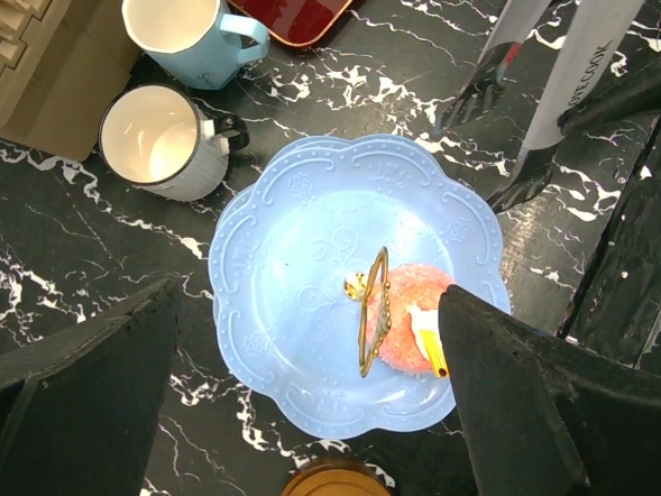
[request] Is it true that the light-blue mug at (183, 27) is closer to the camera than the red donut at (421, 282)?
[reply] no
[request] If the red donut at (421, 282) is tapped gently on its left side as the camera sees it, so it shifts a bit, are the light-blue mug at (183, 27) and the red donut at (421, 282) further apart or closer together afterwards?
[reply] further apart
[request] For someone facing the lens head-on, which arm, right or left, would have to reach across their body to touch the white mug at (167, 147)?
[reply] left
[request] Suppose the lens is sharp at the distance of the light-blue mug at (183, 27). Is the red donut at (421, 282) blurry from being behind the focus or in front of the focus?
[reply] in front of the focus
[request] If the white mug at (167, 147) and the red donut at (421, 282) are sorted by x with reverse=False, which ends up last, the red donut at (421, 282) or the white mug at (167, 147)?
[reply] the red donut
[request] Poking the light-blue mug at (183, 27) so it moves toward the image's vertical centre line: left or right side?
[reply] left
